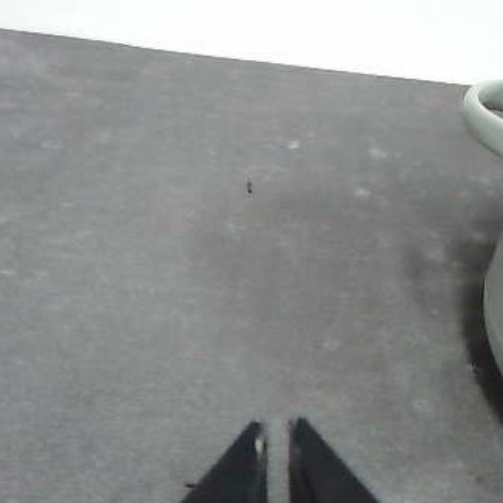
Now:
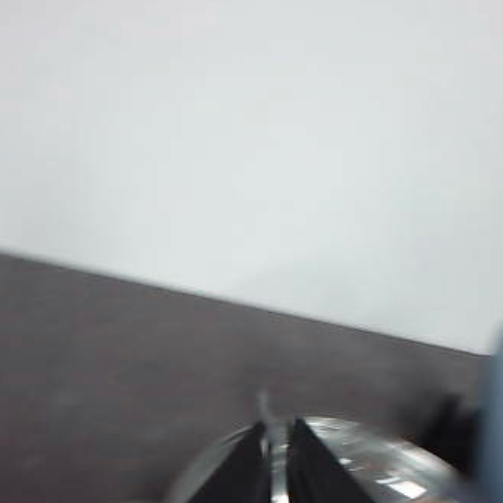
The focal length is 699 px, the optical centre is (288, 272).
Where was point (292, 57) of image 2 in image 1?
out of view
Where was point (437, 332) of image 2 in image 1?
out of view
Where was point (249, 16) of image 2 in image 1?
out of view
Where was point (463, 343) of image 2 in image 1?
out of view
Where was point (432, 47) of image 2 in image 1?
out of view
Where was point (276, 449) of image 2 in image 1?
on the gripper
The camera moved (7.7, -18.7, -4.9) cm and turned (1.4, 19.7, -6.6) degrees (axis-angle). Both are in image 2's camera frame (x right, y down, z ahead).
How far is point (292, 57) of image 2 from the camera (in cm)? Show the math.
Same point in image 1: out of view, so can't triangulate
Estimated depth ≈ 70.6 cm
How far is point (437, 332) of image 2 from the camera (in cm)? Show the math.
Same point in image 1: out of view, so can't triangulate
Estimated depth ≈ 92.7 cm
